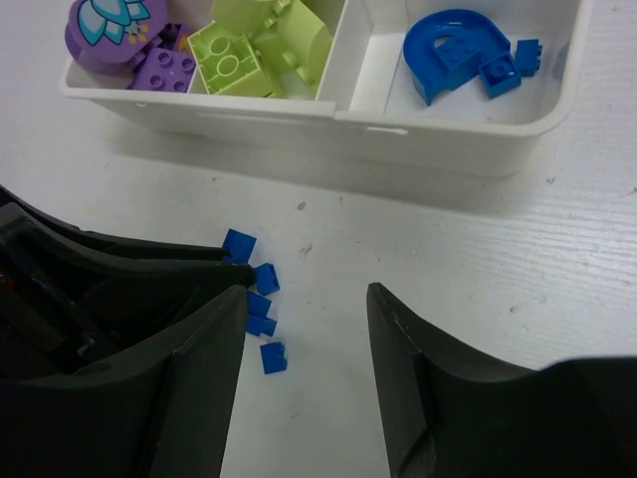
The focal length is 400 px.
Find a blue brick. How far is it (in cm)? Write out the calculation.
Position in the image: (273, 353)
Opposite edges: (271, 342), (276, 372)
Span in pixels = sqrt((276 - 271)^2 + (372 - 342)^2) = 30 px
Physical span ≈ 1.6 cm
Distance from the camera = focal length * physical span / span in pixels = 400 * 1.6 / 30 = 21.3 cm
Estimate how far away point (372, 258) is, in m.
0.209
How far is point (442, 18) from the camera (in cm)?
20.4
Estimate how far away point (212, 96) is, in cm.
19.1
